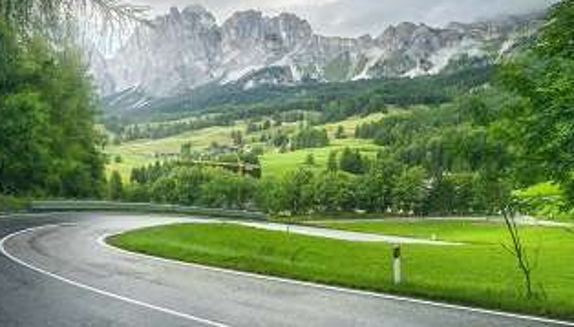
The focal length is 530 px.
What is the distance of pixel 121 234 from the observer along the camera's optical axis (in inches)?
746

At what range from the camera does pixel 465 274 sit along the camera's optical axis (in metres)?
24.0

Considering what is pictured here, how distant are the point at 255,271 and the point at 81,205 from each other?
1139 inches

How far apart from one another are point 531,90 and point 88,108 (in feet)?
119

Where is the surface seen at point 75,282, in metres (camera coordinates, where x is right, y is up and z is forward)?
(-4.02, -2.25, 9.34)

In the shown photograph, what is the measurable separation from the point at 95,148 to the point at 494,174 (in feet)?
130

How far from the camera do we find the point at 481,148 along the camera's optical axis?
12.5 metres

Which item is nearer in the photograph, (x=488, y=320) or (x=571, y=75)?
(x=488, y=320)

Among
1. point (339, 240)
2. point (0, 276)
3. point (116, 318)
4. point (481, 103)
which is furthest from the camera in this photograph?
point (339, 240)

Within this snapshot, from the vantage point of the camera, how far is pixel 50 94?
1396 inches

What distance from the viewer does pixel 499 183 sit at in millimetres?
13231

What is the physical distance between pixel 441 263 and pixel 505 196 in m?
14.0

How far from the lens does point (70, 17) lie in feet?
20.2

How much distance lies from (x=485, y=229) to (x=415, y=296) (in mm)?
63313

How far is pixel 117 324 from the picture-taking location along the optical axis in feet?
21.9

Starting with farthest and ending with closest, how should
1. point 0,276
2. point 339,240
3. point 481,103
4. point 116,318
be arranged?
point 339,240 → point 481,103 → point 0,276 → point 116,318

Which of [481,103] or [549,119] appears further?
[481,103]

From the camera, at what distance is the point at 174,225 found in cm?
2528

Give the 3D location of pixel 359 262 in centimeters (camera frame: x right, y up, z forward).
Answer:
(270, -413, 2276)

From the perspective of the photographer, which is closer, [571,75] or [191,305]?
[191,305]

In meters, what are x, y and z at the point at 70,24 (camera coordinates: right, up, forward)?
(-2.68, 1.70, 6.21)

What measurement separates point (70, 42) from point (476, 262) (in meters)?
25.2

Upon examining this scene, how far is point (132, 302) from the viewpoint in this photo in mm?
7960
